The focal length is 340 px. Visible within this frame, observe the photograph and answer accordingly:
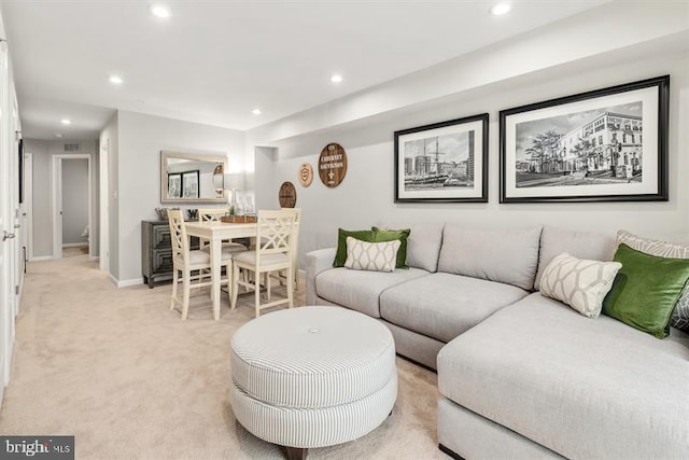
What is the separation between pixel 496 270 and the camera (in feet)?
8.43

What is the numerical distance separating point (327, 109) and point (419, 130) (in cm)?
125

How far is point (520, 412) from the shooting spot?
127 cm

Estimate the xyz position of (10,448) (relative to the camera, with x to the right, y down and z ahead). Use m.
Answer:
(-1.45, 0.95, 1.48)

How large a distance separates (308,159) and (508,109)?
2776 mm

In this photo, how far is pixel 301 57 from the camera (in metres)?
2.93

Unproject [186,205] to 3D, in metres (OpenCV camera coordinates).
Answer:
(-2.35, -0.37, 5.09)

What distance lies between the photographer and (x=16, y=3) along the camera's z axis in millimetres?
2148

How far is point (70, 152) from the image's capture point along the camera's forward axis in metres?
6.69

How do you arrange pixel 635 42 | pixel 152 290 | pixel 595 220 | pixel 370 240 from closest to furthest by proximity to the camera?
pixel 635 42, pixel 595 220, pixel 370 240, pixel 152 290

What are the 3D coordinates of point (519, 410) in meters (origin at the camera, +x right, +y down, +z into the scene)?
(0.65, 0.67, 1.27)

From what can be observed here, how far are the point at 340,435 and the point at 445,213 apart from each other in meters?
2.39

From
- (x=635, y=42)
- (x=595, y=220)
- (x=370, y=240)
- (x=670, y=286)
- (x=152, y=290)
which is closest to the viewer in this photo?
(x=670, y=286)

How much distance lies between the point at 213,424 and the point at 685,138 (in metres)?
3.12

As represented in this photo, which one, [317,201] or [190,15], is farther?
[317,201]

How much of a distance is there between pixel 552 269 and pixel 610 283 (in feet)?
1.12

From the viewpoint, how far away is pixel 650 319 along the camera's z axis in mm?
1569

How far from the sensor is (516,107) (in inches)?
109

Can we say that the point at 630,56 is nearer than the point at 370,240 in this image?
Yes

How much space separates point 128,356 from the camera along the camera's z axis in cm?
246

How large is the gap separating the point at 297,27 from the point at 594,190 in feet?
7.91

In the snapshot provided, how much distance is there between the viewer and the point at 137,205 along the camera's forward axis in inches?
181

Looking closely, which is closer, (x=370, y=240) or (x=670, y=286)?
(x=670, y=286)
